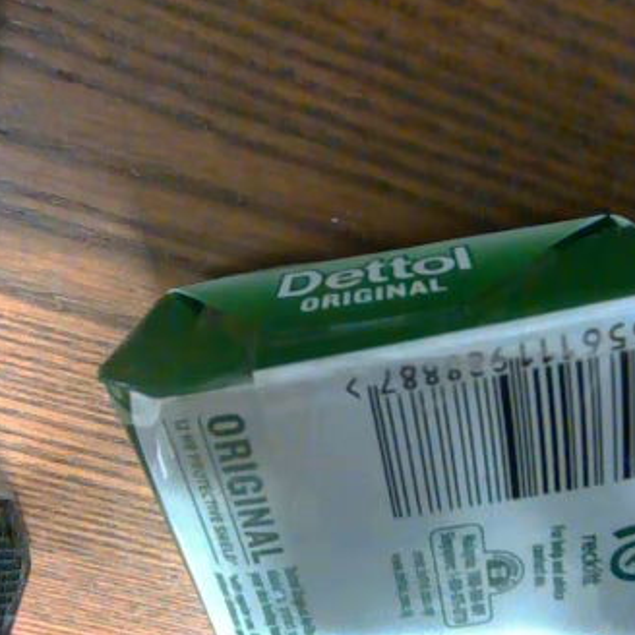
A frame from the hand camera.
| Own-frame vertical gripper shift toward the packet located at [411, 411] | Up. |
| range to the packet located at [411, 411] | 2.2 inches. |
